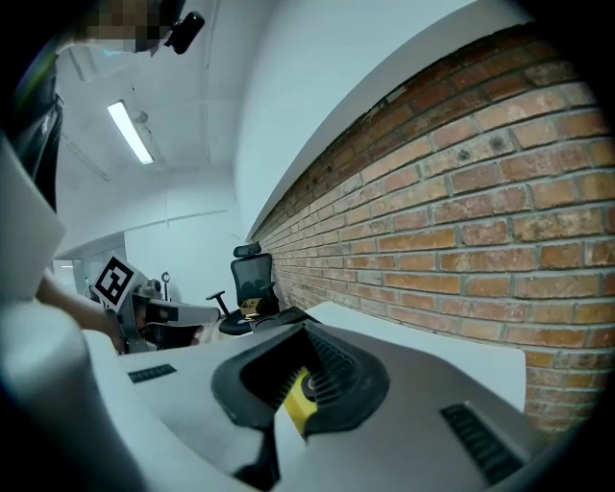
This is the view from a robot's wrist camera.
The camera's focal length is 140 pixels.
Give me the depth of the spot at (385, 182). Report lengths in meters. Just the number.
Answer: 0.4
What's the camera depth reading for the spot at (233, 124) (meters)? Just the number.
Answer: 1.6
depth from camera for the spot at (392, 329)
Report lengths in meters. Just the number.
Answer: 0.4
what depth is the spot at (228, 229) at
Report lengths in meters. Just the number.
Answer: 2.5
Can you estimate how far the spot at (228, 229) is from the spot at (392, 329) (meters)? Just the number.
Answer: 2.9
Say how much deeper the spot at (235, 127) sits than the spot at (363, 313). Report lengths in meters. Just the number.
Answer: 1.1
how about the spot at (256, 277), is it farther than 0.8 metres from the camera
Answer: Yes
